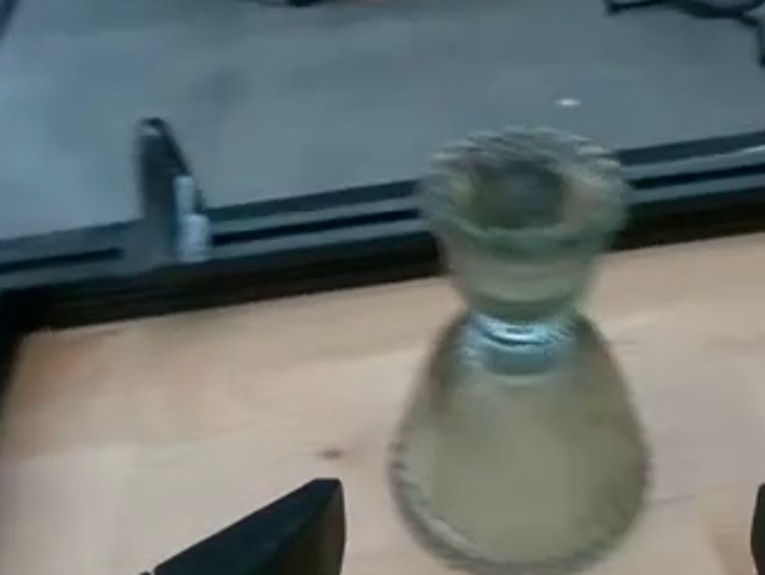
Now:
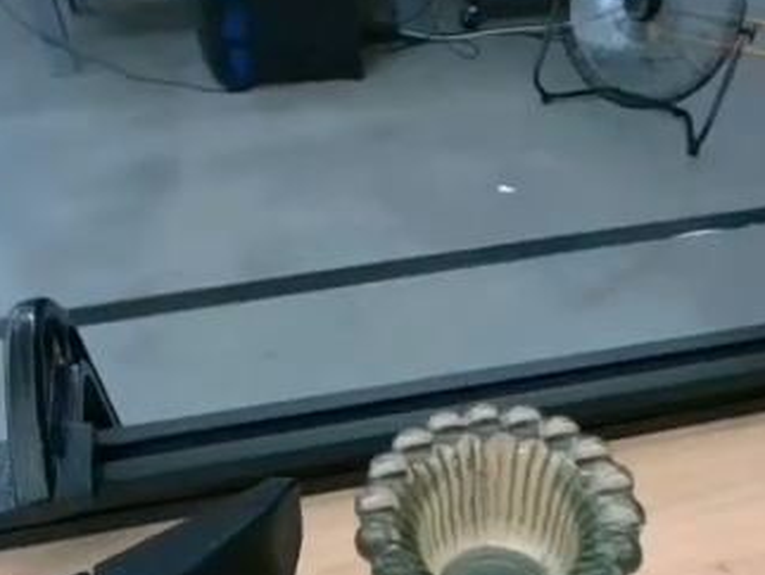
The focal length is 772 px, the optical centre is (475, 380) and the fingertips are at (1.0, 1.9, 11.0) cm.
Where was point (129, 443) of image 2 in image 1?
[235, 233]
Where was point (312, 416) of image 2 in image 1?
[385, 216]
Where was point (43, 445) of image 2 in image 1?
[168, 228]
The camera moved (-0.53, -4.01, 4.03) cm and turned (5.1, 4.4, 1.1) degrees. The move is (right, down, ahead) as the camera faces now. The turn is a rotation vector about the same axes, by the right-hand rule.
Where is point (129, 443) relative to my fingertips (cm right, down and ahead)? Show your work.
Match in image 1: (235, 233)
Lens distortion: small
Without the rotation = (235, 233) rotated by (-5.1, -4.4, -1.1) degrees = (170, 305)
Disparity in y = 305 − 443 = -138 px
Pixels from centre = 305 − 380 = -75 px
Depth = (focal length × move down − pixels from centre × move ahead) / disparity = (772 × (-4.01) − (-75) × 4.03) / (-138) = (-3095.72 − (-302.25)) / (-138) = -2793.47 / (-138) = 20.2 cm
Right of the camera = (x − centre x) × depth / focal length = (129 − 475) × 20.2 / 772 = -9.1 cm
Down from the camera = (y − centre y) × depth / focal length = (443 − 380) × 20.2 / 772 = 1.6 cm
Offset = (right, down, depth) − fingertips = (-9.1, 1.6, 20.2) − (1.0, 1.9, 11.0) = (-10.1, -0.3, 9.2) cm
Between the fingers? no
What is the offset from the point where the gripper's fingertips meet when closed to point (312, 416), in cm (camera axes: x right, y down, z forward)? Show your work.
Match in image 1: (385, 216)
Lens distortion: small
Without the rotation = (385, 216) rotated by (-5.1, -4.4, -1.1) degrees = (324, 287)
Disparity in y = 287 − 416 = -129 px
Pixels from centre = 287 − 380 = -93 px
Depth = (focal length × move down − pixels from centre × move ahead) / disparity = (772 × (-4.01) − (-93) × 4.03) / (-129) = (-3095.72 − (-374.79)) / (-129) = -2720.93 / (-129) = 21.1 cm
Right of the camera = (x − centre x) × depth / focal length = (312 − 475) × 21.1 / 772 = -4.5 cm
Down from the camera = (y − centre y) × depth / focal length = (416 − 380) × 21.1 / 772 = 1.0 cm
Offset = (right, down, depth) − fingertips = (-4.5, 1.0, 21.1) − (1.0, 1.9, 11.0) = (-5.5, -0.9, 10.1) cm
Between the fingers? no
